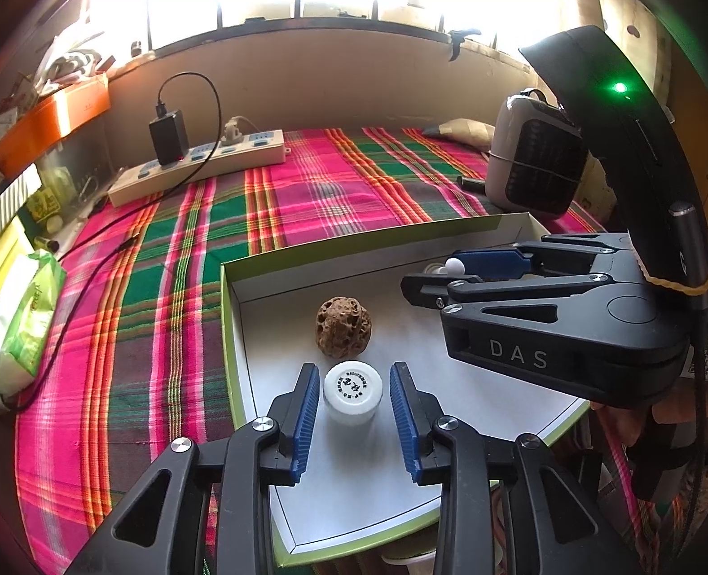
### Farther one, the point at column 534, row 152 or the point at column 331, row 164?
the point at column 331, row 164

### Farther one, the point at column 407, row 355 or the point at column 282, row 164?
the point at column 282, row 164

### Farther one, the point at column 512, row 402 or the point at column 401, row 419?
the point at column 512, row 402

### Please tell me the depth of the point at column 421, row 321 as seen from the camera. Measure in cm. Roughly is fine.
16 cm

### How far apart are the point at column 331, row 164 and the point at column 421, row 321 in real space, point to point? Measure in cm. Roughly is fine.
23 cm

